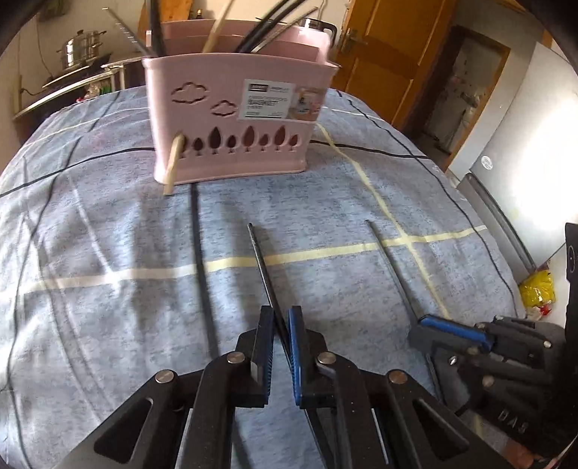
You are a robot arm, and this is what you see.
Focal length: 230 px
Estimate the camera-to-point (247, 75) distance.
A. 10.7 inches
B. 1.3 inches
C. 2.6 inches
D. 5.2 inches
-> D.
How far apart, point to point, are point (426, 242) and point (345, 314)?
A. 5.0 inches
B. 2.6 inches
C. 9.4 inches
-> A.
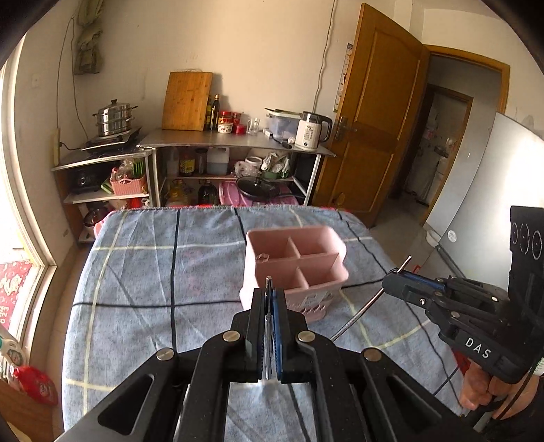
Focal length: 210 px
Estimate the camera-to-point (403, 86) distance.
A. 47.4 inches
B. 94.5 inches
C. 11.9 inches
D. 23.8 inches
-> A.
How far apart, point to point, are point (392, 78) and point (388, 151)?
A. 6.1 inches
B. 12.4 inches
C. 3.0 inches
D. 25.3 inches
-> D.
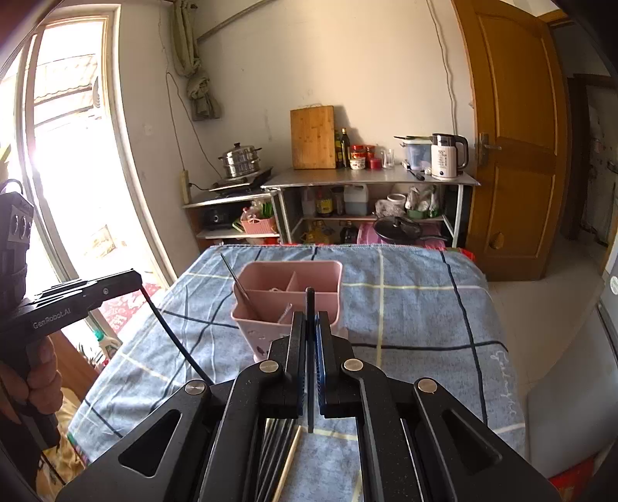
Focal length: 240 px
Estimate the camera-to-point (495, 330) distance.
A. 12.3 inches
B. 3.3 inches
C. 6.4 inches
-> A.
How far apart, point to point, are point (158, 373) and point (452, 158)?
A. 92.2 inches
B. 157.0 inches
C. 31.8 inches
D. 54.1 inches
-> D.
